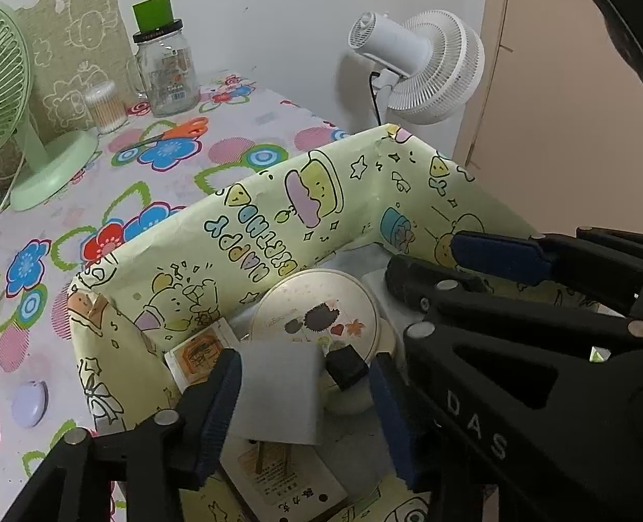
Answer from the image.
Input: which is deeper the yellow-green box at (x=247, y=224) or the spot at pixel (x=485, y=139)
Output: the spot at pixel (x=485, y=139)
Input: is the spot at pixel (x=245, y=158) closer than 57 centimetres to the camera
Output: yep
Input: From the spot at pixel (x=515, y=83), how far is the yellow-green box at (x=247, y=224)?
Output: 108.9 centimetres
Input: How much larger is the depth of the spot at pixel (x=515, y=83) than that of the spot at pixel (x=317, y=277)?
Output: 60.4 centimetres
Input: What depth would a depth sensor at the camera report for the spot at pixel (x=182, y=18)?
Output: 39.8 centimetres
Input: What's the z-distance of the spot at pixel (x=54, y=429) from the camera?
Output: 14.6 centimetres
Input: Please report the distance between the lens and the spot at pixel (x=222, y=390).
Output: 8.8 centimetres
